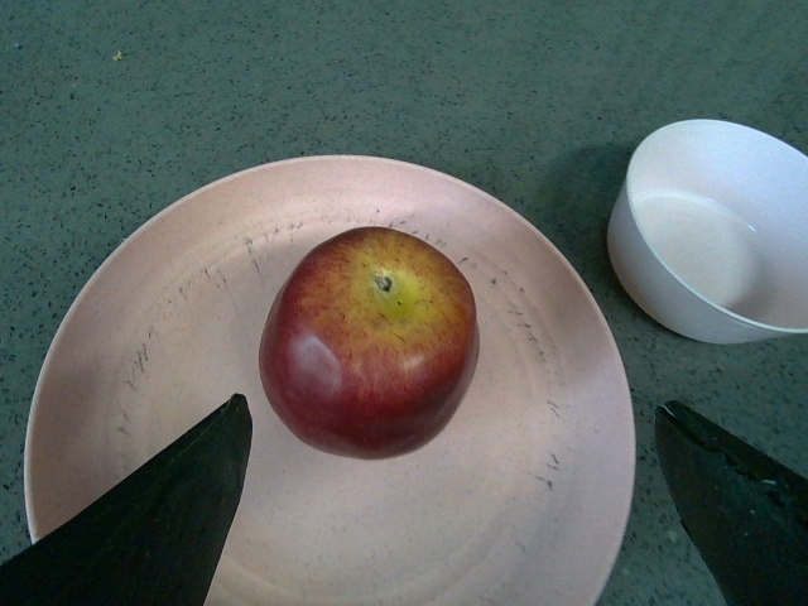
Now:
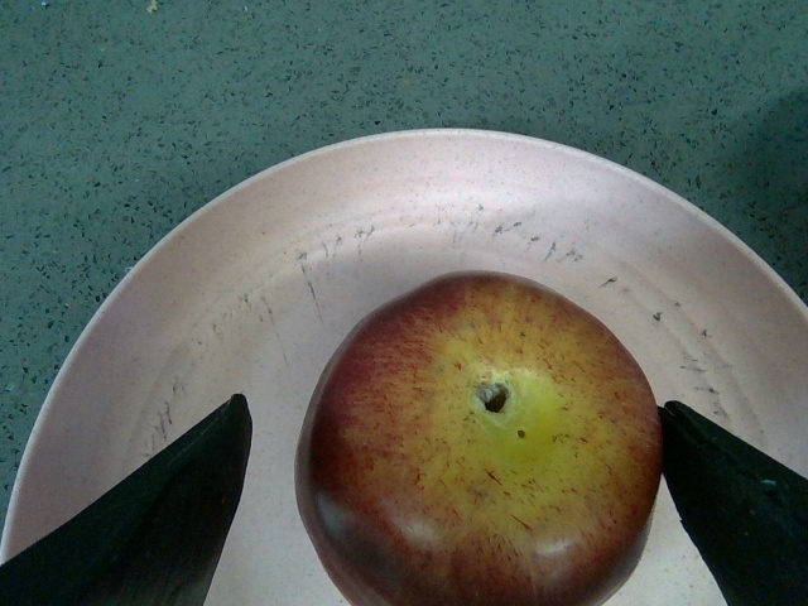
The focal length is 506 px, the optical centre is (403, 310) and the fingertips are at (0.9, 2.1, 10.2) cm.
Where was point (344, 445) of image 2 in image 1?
[300, 308]
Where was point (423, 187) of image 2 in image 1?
[337, 195]
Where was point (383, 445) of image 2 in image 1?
[323, 303]
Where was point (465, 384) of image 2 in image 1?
[368, 274]
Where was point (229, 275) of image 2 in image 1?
[193, 253]
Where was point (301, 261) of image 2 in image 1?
[248, 245]
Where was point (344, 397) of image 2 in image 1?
[299, 285]
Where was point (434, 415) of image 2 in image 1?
[352, 288]
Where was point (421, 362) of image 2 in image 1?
[343, 263]
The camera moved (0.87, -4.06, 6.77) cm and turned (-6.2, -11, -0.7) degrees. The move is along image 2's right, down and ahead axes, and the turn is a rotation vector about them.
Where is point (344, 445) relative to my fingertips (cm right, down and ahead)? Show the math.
In image 1: (300, 308)
Lens distortion: small
Corrected for the turn = (300, 308) rotated by (6.2, 11, 0.7) degrees = (399, 253)
Shift in y = 253 − 445 = -192 px
Pixels from centre = 253 − 310 = -57 px
Depth = (focal length × move down − pixels from centre × move ahead) ÷ shift = (506 × (-4.06) − (-57) × 6.77) ÷ (-192) = (-2054.36 − (-385.89)) ÷ (-192) = -1668.47 ÷ (-192) = 8.7 cm
Right of the camera = (x − centre x) × depth ÷ focal length = (344 − 403) × 8.7 ÷ 506 = -1.0 cm
Down from the camera = (y − centre y) × depth ÷ focal length = (445 − 310) × 8.7 ÷ 506 = 2.3 cm
From the fingertips = (right, down, depth) − fingertips = (-1.0, 2.3, 8.7) − (0.9, 2.1, 10.2) = (-1.9, 0.2, -1.5) cm
If I closed now, would that point be between the fingertips? yes
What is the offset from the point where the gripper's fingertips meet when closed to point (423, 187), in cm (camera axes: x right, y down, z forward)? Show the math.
In image 1: (337, 195)
Lens distortion: small
Corrected for the turn = (337, 195) rotated by (6.2, 11, 0.7) degrees = (436, 136)
Shift in y = 136 − 187 = -51 px
Pixels from centre = 136 − 310 = -174 px
Depth = (focal length × move down − pixels from centre × move ahead) ÷ shift = (506 × (-4.06) − (-174) × 6.77) ÷ (-51) = (-2054.36 − (-1177.98)) ÷ (-51) = -876.38 ÷ (-51) = 17.2 cm
Right of the camera = (x − centre x) × depth ÷ focal length = (423 − 403) × 17.2 ÷ 506 = 0.7 cm
Down from the camera = (y − centre y) × depth ÷ focal length = (187 − 310) × 17.2 ÷ 506 = -4.2 cm
From the fingertips = (right, down, depth) − fingertips = (0.7, -4.2, 17.2) − (0.9, 2.1, 10.2) = (-0.2, -6.3, 7.0) cm
If I closed now, would that point be between the fingertips? no
